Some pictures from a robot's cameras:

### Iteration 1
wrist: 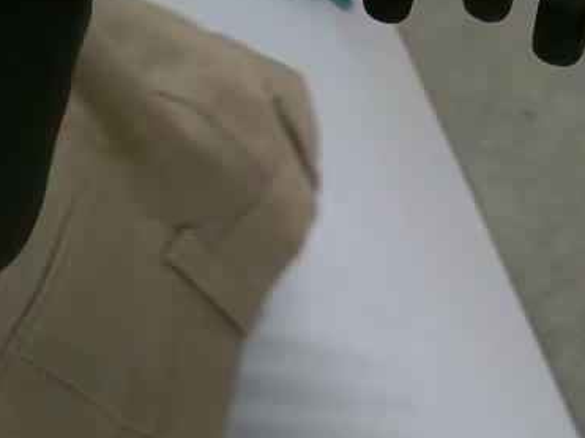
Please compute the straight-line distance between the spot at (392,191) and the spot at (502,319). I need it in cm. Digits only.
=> 15.9
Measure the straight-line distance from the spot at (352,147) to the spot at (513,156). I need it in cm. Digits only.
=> 24.3
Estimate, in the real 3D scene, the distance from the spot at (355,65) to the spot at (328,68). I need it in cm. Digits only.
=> 7.2
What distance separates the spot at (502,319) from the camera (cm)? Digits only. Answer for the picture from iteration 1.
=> 55.6

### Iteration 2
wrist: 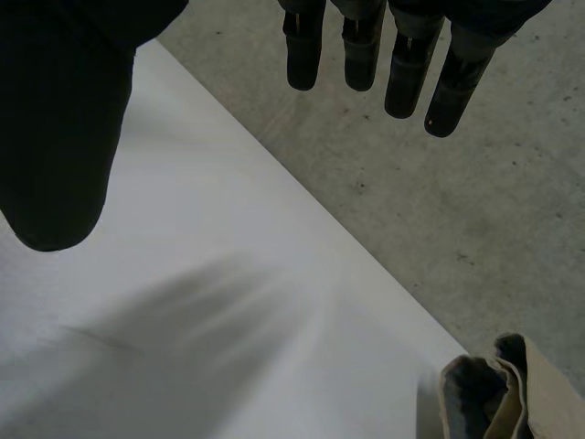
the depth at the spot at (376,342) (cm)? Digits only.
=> 39.7
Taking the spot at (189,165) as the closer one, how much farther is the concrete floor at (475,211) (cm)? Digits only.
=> 15.6

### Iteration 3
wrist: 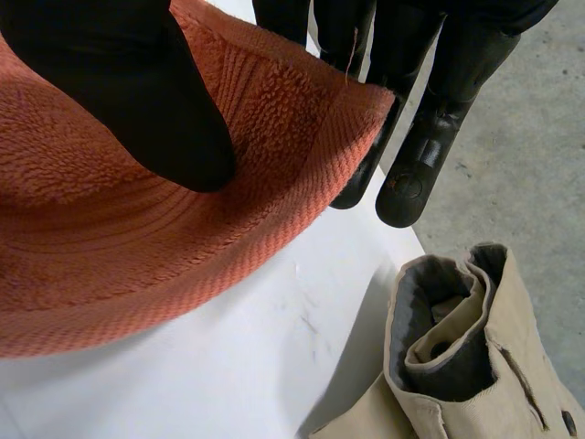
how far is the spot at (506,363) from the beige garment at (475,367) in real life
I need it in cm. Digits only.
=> 1.9
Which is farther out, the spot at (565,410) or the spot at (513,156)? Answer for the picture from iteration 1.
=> spot at (513,156)
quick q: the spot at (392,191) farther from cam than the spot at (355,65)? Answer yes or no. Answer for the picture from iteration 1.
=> No

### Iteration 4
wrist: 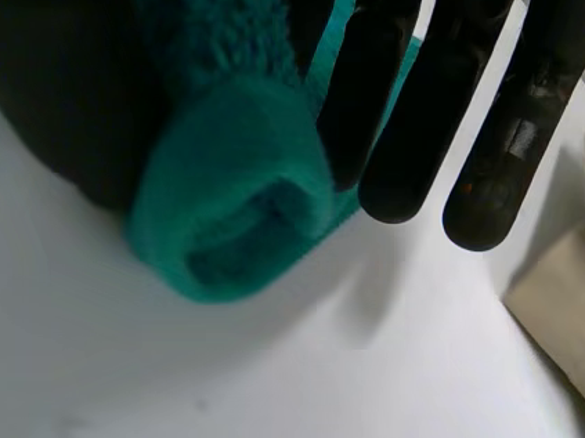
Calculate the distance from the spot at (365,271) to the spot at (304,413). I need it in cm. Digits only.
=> 5.0
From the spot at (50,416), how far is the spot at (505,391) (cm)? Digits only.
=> 13.4
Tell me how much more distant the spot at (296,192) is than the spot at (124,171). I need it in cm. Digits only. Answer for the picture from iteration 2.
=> 29.9
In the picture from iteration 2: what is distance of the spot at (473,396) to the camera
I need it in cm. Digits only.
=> 32.8
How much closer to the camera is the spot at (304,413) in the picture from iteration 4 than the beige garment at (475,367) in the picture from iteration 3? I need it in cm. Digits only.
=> 7.4
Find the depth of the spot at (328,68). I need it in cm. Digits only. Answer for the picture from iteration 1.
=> 60.3
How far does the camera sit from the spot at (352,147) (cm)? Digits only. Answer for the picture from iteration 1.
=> 53.6
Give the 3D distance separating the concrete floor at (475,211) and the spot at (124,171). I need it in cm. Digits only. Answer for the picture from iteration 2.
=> 51.1
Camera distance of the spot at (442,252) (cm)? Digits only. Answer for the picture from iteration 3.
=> 58.0
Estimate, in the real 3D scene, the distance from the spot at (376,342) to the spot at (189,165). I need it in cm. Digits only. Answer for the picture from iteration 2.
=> 28.9
